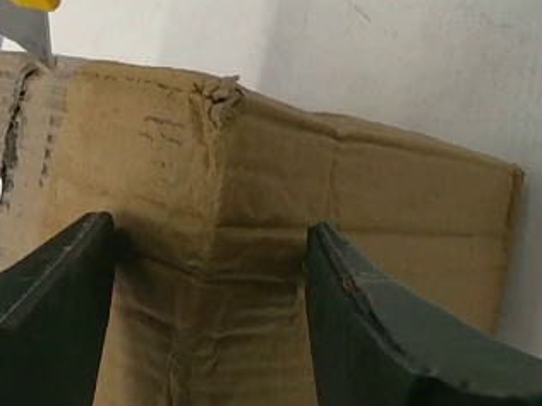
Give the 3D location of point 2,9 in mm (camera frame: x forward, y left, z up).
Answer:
(159, 66, 48)

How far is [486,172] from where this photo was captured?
243 millimetres

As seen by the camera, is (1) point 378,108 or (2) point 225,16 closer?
(1) point 378,108

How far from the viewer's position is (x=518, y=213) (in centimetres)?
27.3

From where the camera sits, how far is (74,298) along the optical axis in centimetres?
11.5

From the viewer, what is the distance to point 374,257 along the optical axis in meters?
0.188

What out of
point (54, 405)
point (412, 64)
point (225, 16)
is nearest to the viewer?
point (54, 405)

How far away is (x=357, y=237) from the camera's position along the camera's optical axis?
0.178 meters

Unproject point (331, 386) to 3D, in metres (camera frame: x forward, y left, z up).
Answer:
(0.111, -0.010, -0.029)

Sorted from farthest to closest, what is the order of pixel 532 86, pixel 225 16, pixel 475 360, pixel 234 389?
pixel 225 16, pixel 532 86, pixel 234 389, pixel 475 360

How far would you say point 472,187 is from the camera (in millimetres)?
234

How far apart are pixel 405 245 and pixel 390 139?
3.6 centimetres

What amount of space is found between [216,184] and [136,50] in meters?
0.312

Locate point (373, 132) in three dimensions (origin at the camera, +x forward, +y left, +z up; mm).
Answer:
(176, -26, 18)

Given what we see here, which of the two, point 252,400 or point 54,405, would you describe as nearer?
point 54,405

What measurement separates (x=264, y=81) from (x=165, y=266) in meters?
0.232

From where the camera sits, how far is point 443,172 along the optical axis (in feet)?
0.701

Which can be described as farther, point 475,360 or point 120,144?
point 120,144

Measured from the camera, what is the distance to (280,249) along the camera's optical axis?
0.149m

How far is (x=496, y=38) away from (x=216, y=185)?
0.196 meters

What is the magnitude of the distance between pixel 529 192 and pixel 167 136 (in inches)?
7.16

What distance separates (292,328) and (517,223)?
14.8 centimetres

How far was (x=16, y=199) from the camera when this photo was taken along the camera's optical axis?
6.88 inches
